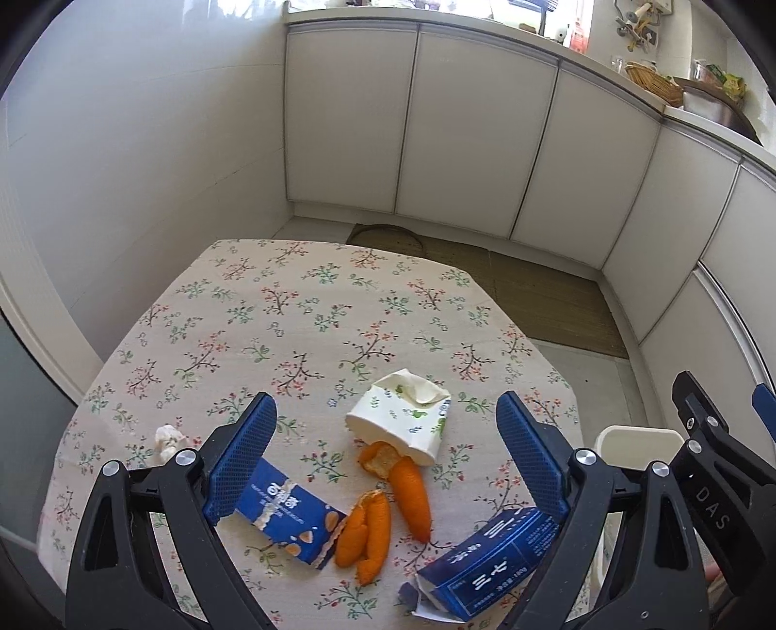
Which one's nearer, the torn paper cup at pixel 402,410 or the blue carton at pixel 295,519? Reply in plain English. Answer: Of the two, the torn paper cup at pixel 402,410 and the blue carton at pixel 295,519, the one nearest the camera is the blue carton.
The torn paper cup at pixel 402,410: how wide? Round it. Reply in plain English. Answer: The span of the torn paper cup at pixel 402,410 from edge to edge is 8 centimetres.
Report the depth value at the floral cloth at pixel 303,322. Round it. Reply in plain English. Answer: The distance between the lens and the floral cloth at pixel 303,322 is 35 centimetres.
